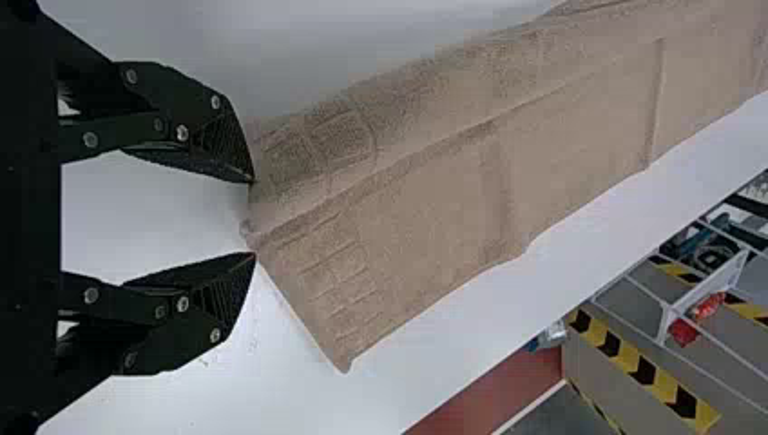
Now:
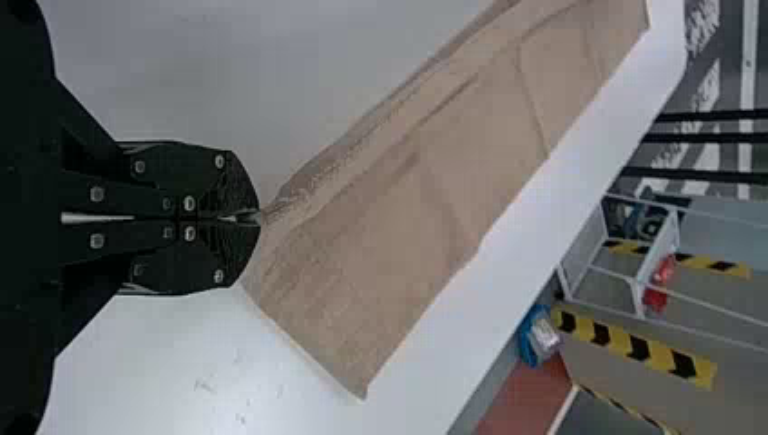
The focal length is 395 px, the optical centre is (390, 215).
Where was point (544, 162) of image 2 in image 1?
[640, 171]
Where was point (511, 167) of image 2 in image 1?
[599, 166]
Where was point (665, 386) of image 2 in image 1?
[657, 416]
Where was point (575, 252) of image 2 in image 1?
hidden
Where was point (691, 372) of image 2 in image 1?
[690, 412]
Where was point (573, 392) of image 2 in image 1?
[559, 384]
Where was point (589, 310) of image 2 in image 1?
[607, 318]
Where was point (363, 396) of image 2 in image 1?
[344, 369]
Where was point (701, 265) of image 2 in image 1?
[749, 314]
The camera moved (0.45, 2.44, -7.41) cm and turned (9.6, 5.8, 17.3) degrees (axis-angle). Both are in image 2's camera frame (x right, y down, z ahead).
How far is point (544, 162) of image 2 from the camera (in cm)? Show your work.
Match in image 1: (640, 171)
Lens distortion: small
Without the rotation = (640, 171) rotated by (-9.6, -5.8, -17.3) degrees = (571, 176)
Shift in x = 571 - 544 = 27 px
Pixels from centre = 571 - 390 = 181 px
Depth = (focal length * move right - pixels from centre * move ahead) / shift = (395 * 0.45 - 181 * (-7.41)) / 27 = (177.75 - (-1341.21)) / 27 = 1518.96 / 27 = 56.3 cm
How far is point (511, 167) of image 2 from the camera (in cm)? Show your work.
Match in image 1: (599, 166)
Lens distortion: small
Without the rotation = (599, 166) rotated by (-9.6, -5.8, -17.3) degrees = (535, 182)
Shift in x = 535 - 511 = 24 px
Pixels from centre = 535 - 390 = 145 px
Depth = (focal length * move right - pixels from centre * move ahead) / shift = (395 * 0.45 - 145 * (-7.41)) / 24 = (177.75 - (-1074.45)) / 24 = 1252.2 / 24 = 52.2 cm
